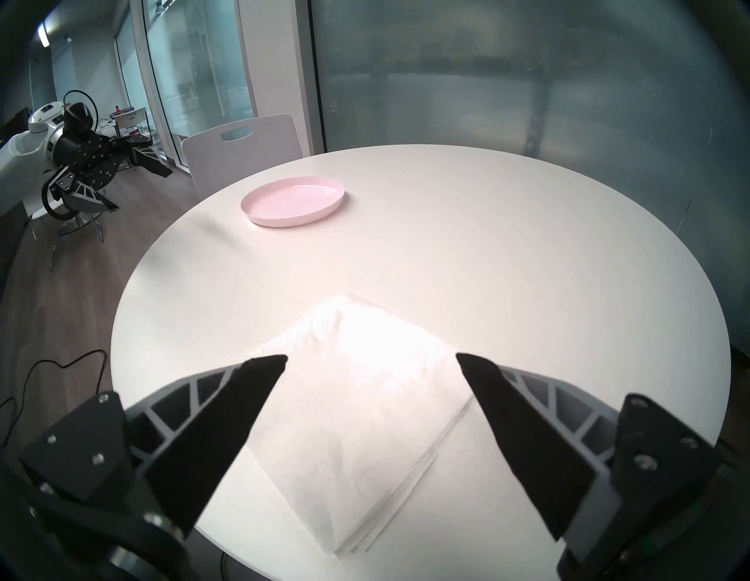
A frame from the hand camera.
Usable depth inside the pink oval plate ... 1.8 cm
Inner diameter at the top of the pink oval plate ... 17.3 cm
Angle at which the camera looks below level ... 42 deg
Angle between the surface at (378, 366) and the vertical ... 89 deg
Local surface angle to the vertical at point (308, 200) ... 90 deg
